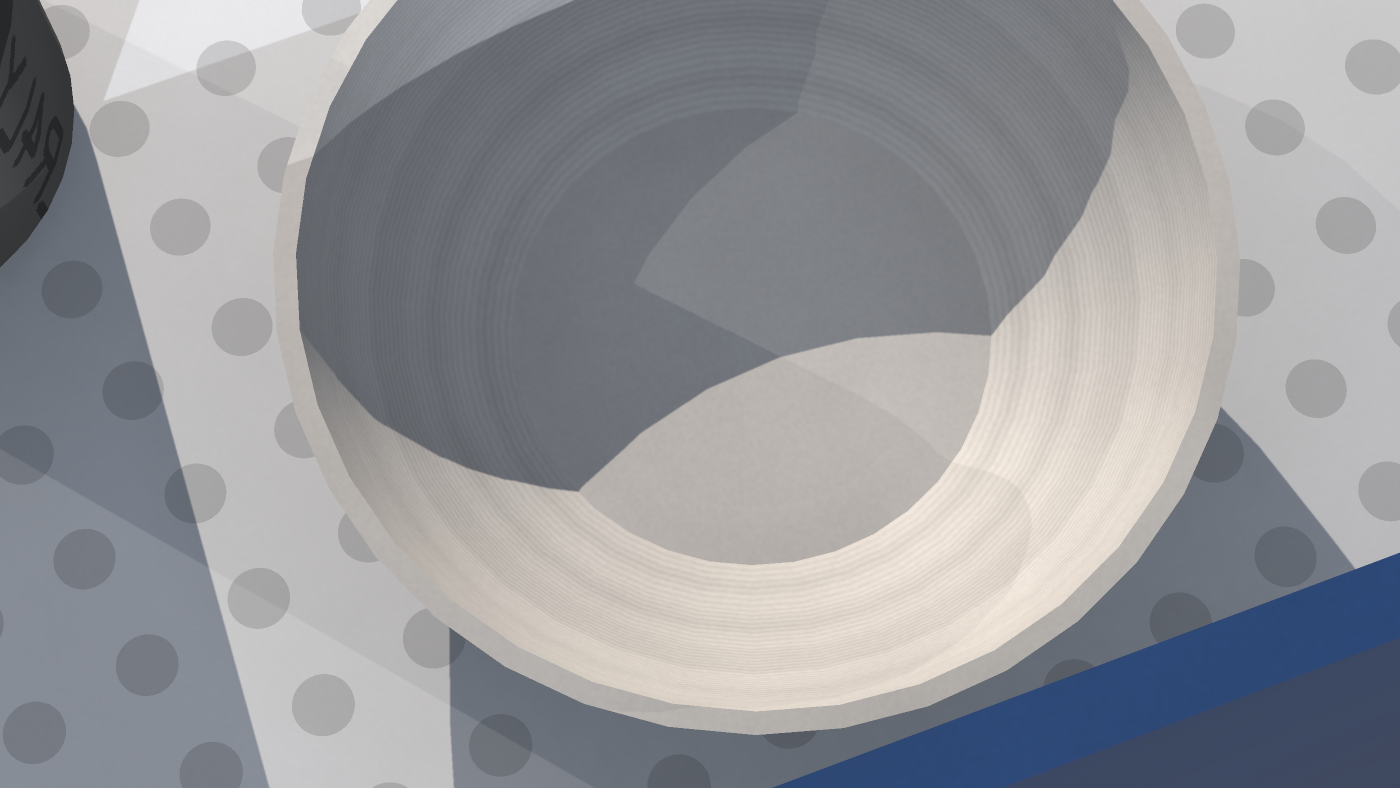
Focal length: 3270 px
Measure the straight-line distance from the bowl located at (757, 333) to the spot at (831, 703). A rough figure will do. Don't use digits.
seven centimetres
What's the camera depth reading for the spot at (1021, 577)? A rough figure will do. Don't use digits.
forty-three centimetres
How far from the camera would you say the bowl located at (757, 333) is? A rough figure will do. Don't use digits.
forty-six centimetres
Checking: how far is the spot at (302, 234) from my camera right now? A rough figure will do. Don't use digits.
forty-three centimetres
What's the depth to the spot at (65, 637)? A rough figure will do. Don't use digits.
forty-five centimetres
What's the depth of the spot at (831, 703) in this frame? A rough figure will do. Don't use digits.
forty-one centimetres
